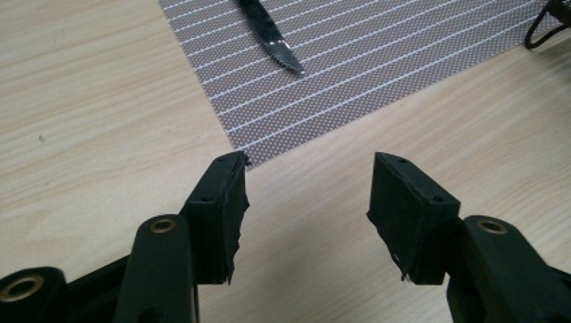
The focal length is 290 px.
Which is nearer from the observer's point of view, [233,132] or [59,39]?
[233,132]

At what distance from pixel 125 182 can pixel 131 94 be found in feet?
0.183

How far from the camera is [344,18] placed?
193 mm

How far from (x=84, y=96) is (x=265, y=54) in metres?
0.110

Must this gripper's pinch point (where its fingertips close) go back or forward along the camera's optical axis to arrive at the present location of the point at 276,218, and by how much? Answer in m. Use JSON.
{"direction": "forward", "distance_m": 0.022}

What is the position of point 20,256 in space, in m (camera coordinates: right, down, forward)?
(-0.120, 0.043, 0.131)

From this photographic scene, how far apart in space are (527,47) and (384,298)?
0.175 metres

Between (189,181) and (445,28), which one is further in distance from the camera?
(445,28)

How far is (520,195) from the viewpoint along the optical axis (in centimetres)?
13.7

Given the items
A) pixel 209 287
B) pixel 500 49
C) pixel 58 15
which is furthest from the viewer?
pixel 58 15

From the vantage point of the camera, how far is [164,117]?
0.162 meters

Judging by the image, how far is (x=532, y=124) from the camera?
0.505ft

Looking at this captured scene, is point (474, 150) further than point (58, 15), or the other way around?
point (58, 15)

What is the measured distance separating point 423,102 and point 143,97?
15.9 centimetres

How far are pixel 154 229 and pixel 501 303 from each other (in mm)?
71

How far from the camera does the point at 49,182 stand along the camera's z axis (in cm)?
14.7

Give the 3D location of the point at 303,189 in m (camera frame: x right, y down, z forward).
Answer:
(0.009, 0.013, 0.142)

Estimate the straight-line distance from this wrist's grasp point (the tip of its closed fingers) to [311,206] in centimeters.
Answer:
2.8

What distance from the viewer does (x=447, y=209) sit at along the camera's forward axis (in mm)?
70

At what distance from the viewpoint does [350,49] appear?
18.1cm

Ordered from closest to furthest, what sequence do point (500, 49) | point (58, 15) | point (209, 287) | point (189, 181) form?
point (209, 287), point (189, 181), point (500, 49), point (58, 15)

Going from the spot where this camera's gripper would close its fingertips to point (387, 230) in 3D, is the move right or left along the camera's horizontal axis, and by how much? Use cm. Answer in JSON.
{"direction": "right", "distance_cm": 2.2}

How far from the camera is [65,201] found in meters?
0.142

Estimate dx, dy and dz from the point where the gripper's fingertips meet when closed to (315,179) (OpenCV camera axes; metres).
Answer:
(0.005, 0.001, 0.030)

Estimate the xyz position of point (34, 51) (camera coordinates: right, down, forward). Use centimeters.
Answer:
(-16.2, -7.1, 18.8)

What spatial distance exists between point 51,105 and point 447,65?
0.766 ft

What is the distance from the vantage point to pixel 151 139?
15.6 cm
